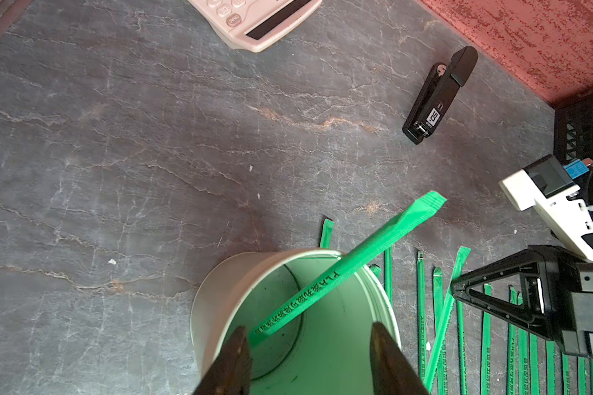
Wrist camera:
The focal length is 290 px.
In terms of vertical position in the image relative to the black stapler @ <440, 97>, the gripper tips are further down.
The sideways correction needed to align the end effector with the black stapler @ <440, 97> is 18 centimeters to the right.
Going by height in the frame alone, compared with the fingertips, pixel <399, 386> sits lower.
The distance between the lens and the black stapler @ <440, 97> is 39 centimeters.
